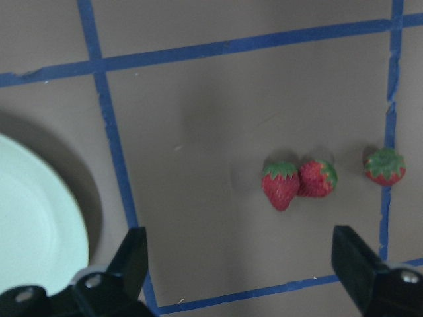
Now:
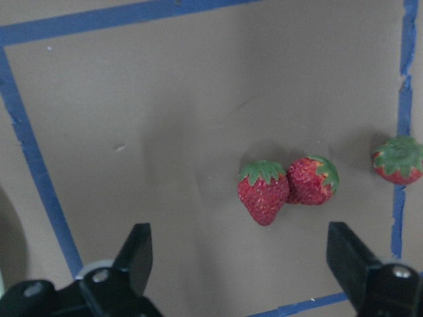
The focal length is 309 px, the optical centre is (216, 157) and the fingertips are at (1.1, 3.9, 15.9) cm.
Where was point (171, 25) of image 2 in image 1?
[221, 60]
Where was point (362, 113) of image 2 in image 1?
[357, 129]
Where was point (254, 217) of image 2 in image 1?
[273, 204]
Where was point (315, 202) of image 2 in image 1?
[319, 195]
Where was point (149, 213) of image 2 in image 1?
[194, 198]
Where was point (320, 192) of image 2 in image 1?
[322, 187]
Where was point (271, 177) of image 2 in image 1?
[287, 174]
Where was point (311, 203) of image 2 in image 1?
[316, 196]
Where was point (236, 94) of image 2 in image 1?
[263, 112]
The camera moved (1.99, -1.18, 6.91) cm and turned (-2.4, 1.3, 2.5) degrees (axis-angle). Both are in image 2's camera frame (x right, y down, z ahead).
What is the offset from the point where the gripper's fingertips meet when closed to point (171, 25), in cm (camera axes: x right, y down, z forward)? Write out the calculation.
Match in image 1: (221, 60)
Lens distortion: small
Corrected for the turn = (221, 60) rotated by (2.4, -1.3, -2.5) degrees = (209, 46)
Disparity in x = 209 − 171 = 38 px
Pixels from centre = 209 − 216 = -7 px
Depth = (focal length × move right − pixels from centre × move ahead) ÷ disparity = (309 × 1.99 − (-7) × 6.91) ÷ 38 = (614.91 − (-48.37)) ÷ 38 = 663.28 ÷ 38 = 17.5 cm
Right of the camera = (x − centre x) × depth ÷ focal length = (171 − 216) × 17.5 ÷ 309 = -2.5 cm
Down from the camera = (y − centre y) × depth ÷ focal length = (25 − 157) × 17.5 ÷ 309 = -7.5 cm
Offset = (right, down, depth) − fingertips = (-2.5, -7.5, 17.5) − (1.1, 3.9, 15.9) = (-3.6, -11.4, 1.6) cm
If I closed now, would that point be between the fingertips? no
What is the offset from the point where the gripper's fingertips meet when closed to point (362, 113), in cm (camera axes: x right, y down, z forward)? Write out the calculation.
Match in image 1: (357, 129)
Lens distortion: small
Corrected for the turn = (357, 129) rotated by (2.4, -1.3, -2.5) degrees = (348, 110)
Disparity in x = 348 − 362 = -14 px
Pixels from centre = 348 − 216 = 132 px
Depth = (focal length × move right − pixels from centre × move ahead) ÷ disparity = (309 × 1.99 − 132 × 6.91) ÷ (-14) = (614.91 − 912.12) ÷ (-14) = -297.21 ÷ (-14) = 21.2 cm
Right of the camera = (x − centre x) × depth ÷ focal length = (362 − 216) × 21.2 ÷ 309 = 10.0 cm
Down from the camera = (y − centre y) × depth ÷ focal length = (113 − 157) × 21.2 ÷ 309 = -3.0 cm
Offset = (right, down, depth) − fingertips = (10.0, -3.0, 21.2) − (1.1, 3.9, 15.9) = (8.9, -6.9, 5.3) cm
If I closed now, would that point be between the fingertips? no
